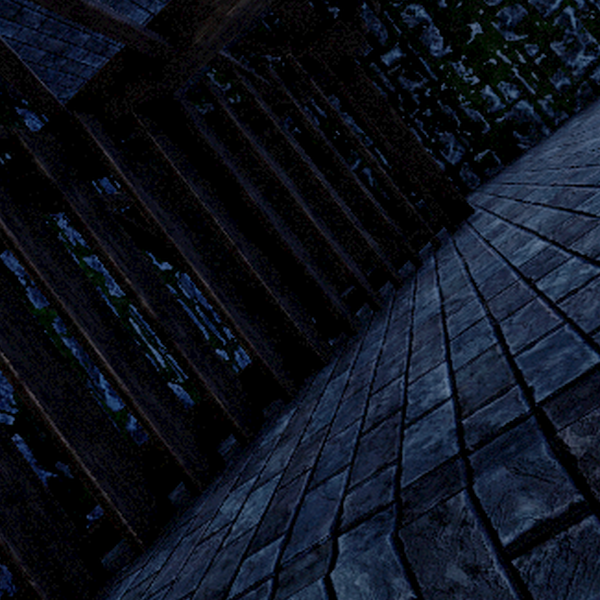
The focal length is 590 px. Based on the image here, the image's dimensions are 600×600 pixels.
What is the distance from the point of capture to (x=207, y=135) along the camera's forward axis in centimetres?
407

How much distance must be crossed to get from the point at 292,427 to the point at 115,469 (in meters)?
0.86

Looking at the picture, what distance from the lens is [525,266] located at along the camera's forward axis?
2.47m

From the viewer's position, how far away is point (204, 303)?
695cm

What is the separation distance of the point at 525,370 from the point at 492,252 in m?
1.86

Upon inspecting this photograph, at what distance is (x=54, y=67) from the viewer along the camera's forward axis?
6.23 m

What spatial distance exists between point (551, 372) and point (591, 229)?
1.08 m

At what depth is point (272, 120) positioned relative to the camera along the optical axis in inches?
179

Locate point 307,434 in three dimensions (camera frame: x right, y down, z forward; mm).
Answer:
(28, 552, 2542)

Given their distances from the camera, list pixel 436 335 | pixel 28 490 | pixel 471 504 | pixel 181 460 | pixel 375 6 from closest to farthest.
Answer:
pixel 471 504 → pixel 436 335 → pixel 28 490 → pixel 181 460 → pixel 375 6

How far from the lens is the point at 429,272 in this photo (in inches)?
168

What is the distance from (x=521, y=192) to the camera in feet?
15.1

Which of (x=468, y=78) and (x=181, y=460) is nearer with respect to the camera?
(x=181, y=460)

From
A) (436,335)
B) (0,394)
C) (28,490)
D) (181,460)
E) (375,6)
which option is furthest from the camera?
(375,6)

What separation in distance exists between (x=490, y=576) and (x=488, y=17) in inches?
338

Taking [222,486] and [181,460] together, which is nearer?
[222,486]

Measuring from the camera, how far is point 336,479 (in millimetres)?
1814

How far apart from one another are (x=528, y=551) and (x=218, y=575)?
1.00 meters

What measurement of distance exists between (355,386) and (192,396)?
3156mm

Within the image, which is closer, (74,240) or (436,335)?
(436,335)

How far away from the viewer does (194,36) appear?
11.5 feet

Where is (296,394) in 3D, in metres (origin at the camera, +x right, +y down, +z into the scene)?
(-0.03, 0.54, 3.58)

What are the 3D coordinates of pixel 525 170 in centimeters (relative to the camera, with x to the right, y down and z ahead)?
(227, -133, 590)
